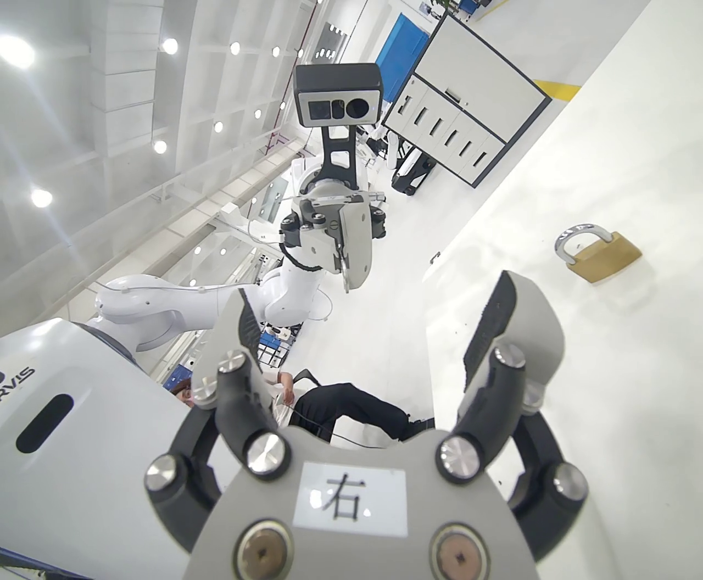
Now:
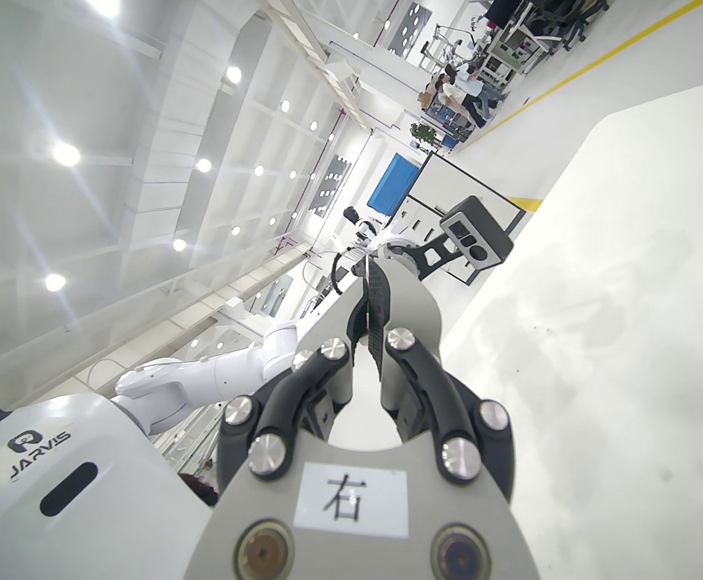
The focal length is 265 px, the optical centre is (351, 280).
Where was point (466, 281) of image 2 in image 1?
[472, 183]
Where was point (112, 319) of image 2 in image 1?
[107, 233]
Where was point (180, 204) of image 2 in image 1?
[151, 97]
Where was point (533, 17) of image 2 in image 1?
out of view
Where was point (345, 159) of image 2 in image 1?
[339, 29]
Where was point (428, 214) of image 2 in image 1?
[436, 99]
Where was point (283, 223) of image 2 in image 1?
[270, 116]
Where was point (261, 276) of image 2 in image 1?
[254, 179]
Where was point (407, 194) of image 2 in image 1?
[413, 72]
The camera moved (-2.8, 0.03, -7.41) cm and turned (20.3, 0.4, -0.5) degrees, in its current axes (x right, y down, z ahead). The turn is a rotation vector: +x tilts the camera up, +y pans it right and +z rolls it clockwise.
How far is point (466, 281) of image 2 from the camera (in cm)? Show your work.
In image 1: (472, 183)
Lens distortion: small
Corrected for the turn = (472, 183) rotated by (-20.3, -0.4, 0.5) degrees = (463, 282)
Disparity in x = 463 - 466 = -3 px, too small to triangulate
Estimated depth ≈ 223.9 cm
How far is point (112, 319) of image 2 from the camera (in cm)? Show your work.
In image 1: (107, 233)
Lens distortion: too large to triangulate
Estimated depth ≈ 332.2 cm
